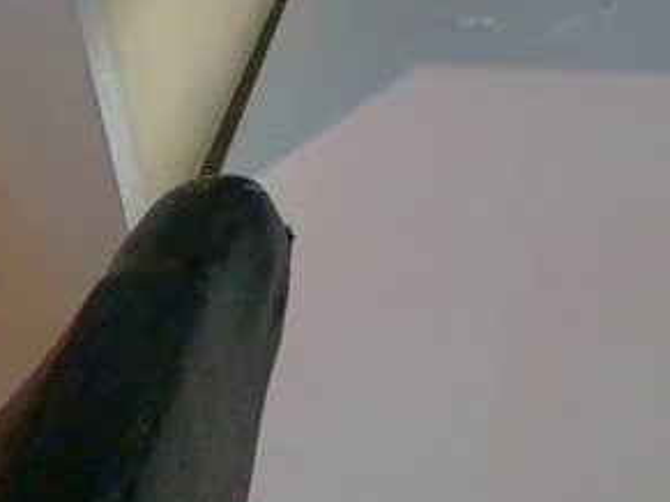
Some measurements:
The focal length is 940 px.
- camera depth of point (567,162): 13.3 inches
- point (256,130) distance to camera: 14.4 inches
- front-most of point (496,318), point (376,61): point (496,318)
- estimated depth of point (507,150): 13.7 inches
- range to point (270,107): 14.9 inches
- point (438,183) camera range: 13.1 inches
